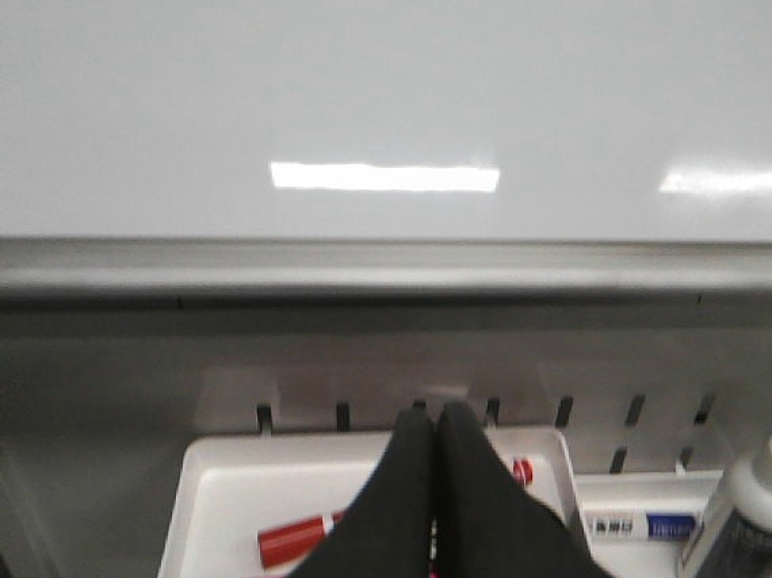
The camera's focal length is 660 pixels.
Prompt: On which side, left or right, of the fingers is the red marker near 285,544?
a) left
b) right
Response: a) left

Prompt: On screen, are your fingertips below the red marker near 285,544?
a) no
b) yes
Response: a) no

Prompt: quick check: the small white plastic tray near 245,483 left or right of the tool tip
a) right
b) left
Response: b) left

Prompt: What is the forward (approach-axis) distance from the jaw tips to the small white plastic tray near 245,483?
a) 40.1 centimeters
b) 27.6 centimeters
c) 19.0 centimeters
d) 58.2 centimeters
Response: c) 19.0 centimeters

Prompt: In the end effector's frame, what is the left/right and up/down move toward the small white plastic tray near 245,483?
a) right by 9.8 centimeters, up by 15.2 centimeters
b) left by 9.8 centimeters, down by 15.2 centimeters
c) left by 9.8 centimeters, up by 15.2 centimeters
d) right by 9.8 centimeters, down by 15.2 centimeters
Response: b) left by 9.8 centimeters, down by 15.2 centimeters

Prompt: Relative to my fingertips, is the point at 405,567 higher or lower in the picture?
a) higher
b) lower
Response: b) lower

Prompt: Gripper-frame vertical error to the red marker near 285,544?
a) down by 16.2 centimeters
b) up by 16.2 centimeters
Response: a) down by 16.2 centimeters

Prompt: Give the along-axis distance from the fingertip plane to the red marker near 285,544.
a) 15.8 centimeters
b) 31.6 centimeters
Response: a) 15.8 centimeters

